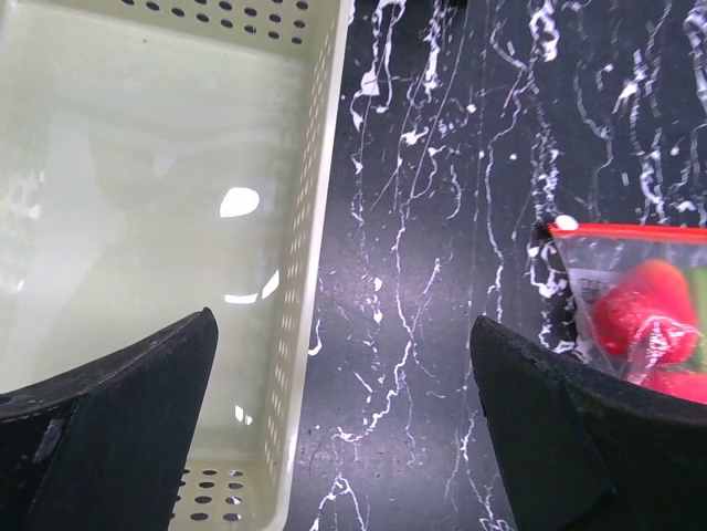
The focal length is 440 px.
Operator: Teleop check — nudging the hand 8 centimeters forward, would it still be short of the red zip strip at (688, 235)?
Robot: yes
Operator: Looking at this frame, should the TCP go left to align with the red zip strip at (688, 235)?
Robot: no
